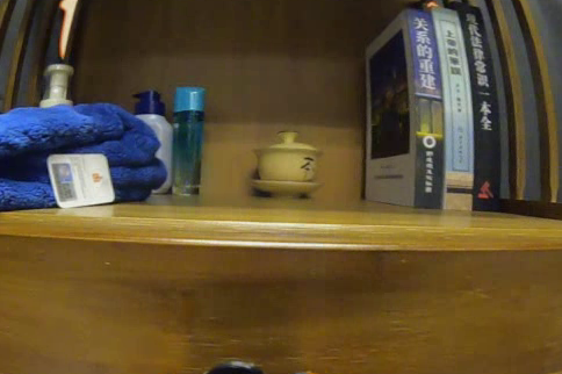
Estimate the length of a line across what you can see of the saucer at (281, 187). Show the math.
Real size ≈ 7.4 cm
Edges: (253, 186), (314, 189)
Apparent size = √((314 − 253)² + (189 − 186)²) = 61 px
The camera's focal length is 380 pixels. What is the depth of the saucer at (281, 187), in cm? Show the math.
Distance = focal length × real size / apparent size = 380 × 7.4 / 61 = 46.1 cm
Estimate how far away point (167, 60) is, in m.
0.513
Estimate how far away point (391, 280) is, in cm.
16.0
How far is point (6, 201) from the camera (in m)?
0.170
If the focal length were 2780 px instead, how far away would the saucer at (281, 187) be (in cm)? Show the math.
Distance = focal length × real size / apparent size = 2780 × 7.4 / 61 = 337.2 cm
